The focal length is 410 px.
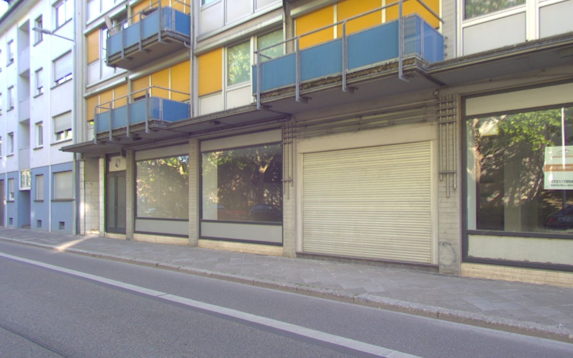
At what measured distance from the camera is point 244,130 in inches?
461

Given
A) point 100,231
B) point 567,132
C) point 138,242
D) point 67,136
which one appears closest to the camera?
point 567,132

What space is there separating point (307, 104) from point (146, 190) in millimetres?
9061

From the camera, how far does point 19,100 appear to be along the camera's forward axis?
2456 centimetres

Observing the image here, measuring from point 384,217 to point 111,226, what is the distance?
1213 cm

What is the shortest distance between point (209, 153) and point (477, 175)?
25.3 feet

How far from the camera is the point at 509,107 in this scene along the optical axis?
748 centimetres

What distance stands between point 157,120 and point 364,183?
21.6 feet

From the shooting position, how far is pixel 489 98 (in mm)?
7672

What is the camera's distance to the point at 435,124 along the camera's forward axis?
829 cm

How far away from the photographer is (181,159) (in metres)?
14.6

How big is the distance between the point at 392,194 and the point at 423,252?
4.34 feet

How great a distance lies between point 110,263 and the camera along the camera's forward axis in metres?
11.1

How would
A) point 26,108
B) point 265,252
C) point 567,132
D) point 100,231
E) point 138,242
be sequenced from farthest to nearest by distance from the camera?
1. point 26,108
2. point 100,231
3. point 138,242
4. point 567,132
5. point 265,252

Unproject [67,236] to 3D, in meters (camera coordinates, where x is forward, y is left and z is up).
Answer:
(18.96, 10.23, -2.59)

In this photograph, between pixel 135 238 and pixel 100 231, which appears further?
pixel 100 231

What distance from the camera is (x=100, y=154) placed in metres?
17.3

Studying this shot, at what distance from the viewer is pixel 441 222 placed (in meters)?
8.09

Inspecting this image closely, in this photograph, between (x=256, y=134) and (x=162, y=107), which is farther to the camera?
(x=162, y=107)

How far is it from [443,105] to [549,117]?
6.31 ft

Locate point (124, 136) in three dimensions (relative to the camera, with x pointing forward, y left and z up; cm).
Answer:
(1339, 528, 135)

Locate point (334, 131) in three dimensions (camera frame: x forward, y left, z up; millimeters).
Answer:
(9791, -1122, 1077)

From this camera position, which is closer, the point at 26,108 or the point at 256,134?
the point at 256,134
